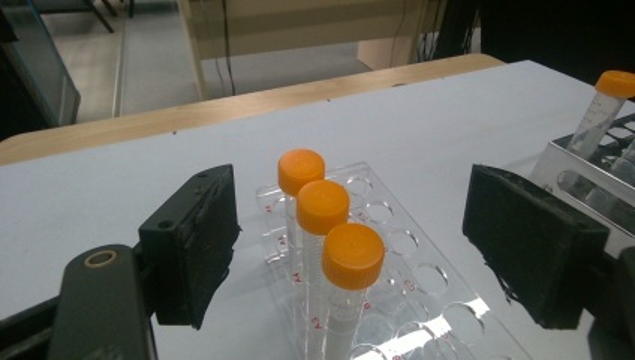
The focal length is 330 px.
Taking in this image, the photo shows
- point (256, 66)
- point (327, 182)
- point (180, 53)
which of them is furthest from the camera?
point (180, 53)

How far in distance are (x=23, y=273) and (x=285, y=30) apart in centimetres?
147.8

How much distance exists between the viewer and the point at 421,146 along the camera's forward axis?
36.6cm

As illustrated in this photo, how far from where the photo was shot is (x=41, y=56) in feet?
4.338

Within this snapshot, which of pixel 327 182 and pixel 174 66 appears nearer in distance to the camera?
pixel 327 182

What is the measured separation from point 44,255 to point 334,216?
250 mm

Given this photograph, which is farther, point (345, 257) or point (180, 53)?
point (180, 53)

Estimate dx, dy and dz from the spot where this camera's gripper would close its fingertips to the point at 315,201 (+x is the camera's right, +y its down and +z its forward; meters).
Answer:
(-0.011, 0.006, 0.013)

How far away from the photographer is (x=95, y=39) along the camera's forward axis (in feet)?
8.720

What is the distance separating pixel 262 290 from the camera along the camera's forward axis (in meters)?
0.228

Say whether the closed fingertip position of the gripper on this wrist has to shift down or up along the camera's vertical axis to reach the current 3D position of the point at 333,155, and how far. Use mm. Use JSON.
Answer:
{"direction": "up", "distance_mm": 29}

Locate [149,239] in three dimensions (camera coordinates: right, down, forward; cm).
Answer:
(-3.4, 1.2, 6.5)

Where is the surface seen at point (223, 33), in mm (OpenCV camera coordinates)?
(-403, -631, 1398)

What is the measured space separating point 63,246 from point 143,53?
2.679 meters

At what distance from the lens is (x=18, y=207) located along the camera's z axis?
280mm

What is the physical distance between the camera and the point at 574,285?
0.069m

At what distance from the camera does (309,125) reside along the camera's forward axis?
0.395 m

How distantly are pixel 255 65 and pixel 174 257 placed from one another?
2.355 m

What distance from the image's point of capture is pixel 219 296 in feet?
0.734

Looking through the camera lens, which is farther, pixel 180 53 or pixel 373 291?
pixel 180 53

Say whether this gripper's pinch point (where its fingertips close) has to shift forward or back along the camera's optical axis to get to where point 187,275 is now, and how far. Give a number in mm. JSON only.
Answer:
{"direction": "back", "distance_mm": 44}

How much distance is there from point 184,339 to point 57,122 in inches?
57.80

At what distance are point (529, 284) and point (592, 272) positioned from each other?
0.044ft

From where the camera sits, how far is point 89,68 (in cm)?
220.0

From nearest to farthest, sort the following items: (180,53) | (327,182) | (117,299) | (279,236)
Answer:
(117,299), (327,182), (279,236), (180,53)

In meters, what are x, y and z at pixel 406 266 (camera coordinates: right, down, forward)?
(0.046, 0.044, 0.166)

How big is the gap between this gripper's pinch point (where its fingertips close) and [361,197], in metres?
0.093
